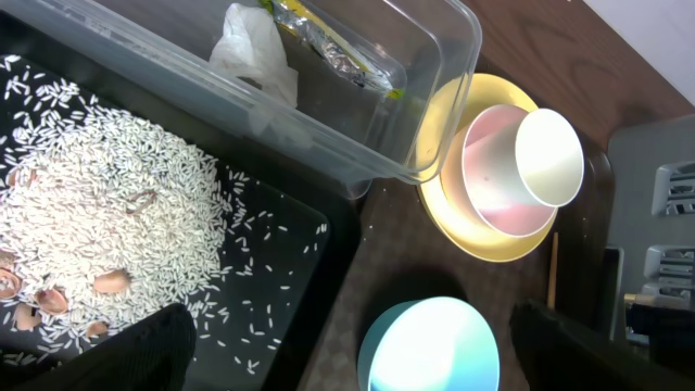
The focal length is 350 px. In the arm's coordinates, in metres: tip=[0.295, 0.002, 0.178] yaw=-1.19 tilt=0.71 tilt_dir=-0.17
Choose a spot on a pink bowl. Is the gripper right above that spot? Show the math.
Pink bowl: at (517, 221)
Going straight down, the gripper lands at: (246, 270)
Offset right in the picture ~ 0.223 m
Offset up in the picture ~ 0.042 m
Picture right, in the arm's axes = (cos(yaw), sin(yaw)) = (cos(-1.19), sin(-1.19)) = (0.372, -0.928)
Picture up, in the arm's axes = (-sin(yaw), cos(yaw)) = (0.928, 0.372)
Move = offset right * picture right + offset up * picture up = 0.223 * (0.372, -0.928) + 0.042 * (0.928, 0.372) = (0.122, -0.191) m
Target = tip + move = (0.295, 0.002) + (0.122, -0.191) = (0.417, -0.189) m
Length of the move = sqrt(0.122**2 + (-0.191)**2) = 0.227 m
Lined up (within 0.02 m)? 0.227 >= 0.02, so no
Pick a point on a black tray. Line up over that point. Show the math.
Black tray: at (302, 205)
Going straight down, the gripper lands at: (246, 270)
Offset right in the picture ~ 0.042 m
Offset up in the picture ~ 0.050 m
Picture right, in the arm's axes = (cos(yaw), sin(yaw)) = (cos(-1.19), sin(-1.19)) = (0.372, -0.928)
Picture up, in the arm's axes = (-sin(yaw), cos(yaw)) = (0.928, 0.372)
Move = offset right * picture right + offset up * picture up = 0.042 * (0.372, -0.928) + 0.050 * (0.928, 0.372) = (0.062, -0.020) m
Target = tip + move = (0.295, 0.002) + (0.062, -0.020) = (0.357, -0.018) m
Length of the move = sqrt(0.062**2 + (-0.020)**2) = 0.065 m
Lined up already (within 0.02 m)? 0.065 >= 0.02, so no
